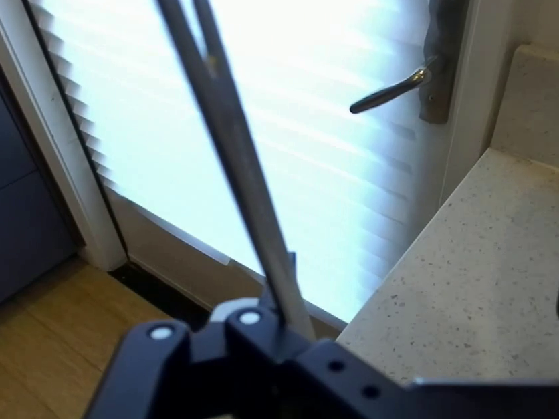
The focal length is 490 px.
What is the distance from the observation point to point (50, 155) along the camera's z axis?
4.436 ft

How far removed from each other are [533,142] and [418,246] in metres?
0.168

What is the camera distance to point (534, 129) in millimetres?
429

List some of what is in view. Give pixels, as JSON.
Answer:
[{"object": "utensil handle", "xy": [236, 145]}]

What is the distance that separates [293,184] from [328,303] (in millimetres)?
279

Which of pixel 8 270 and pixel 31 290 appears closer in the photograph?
pixel 8 270

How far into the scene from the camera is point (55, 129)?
4.275 ft

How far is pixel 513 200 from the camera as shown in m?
0.411

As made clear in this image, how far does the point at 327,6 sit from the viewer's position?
58.9cm

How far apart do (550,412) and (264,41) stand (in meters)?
0.669

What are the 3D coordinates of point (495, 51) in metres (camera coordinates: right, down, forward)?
(0.190, -0.140, 0.414)

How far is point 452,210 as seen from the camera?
1.335ft

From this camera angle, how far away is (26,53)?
1185 millimetres

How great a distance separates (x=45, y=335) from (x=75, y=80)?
0.727 meters

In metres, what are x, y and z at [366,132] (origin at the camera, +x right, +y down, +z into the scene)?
(0.119, -0.105, 0.660)

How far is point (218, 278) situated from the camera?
126.7cm

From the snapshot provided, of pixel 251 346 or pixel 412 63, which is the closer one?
pixel 251 346

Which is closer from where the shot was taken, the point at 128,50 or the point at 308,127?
the point at 308,127
